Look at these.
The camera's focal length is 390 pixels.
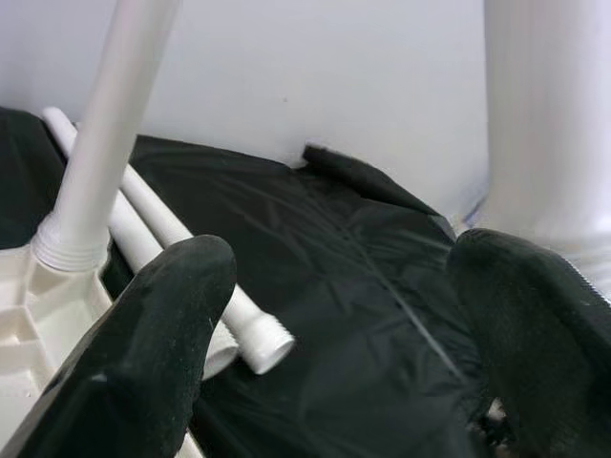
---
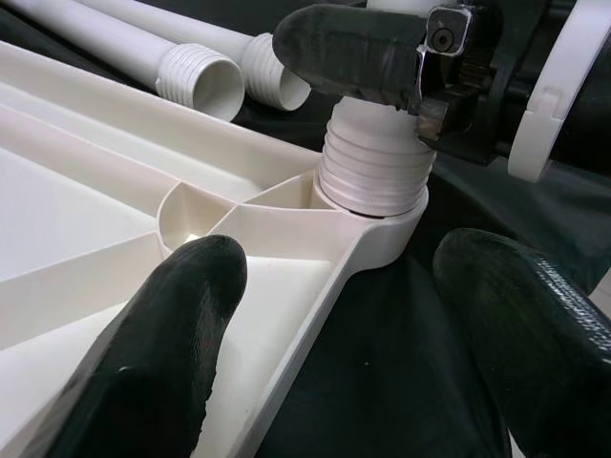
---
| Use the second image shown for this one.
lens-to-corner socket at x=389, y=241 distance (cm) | 18 |
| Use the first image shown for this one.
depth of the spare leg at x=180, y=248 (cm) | 9 |
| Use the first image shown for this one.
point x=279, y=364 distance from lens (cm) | 41 |
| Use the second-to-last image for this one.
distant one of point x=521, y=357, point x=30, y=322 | point x=30, y=322 |
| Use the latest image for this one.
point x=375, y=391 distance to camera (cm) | 15 |
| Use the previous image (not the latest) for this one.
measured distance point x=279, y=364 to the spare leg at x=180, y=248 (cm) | 35 |
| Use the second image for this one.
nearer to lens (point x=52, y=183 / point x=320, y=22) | point x=320, y=22 |
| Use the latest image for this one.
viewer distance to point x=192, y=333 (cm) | 6 |
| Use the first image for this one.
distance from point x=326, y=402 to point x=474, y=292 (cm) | 35 |
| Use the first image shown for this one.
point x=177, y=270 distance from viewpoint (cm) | 8 |
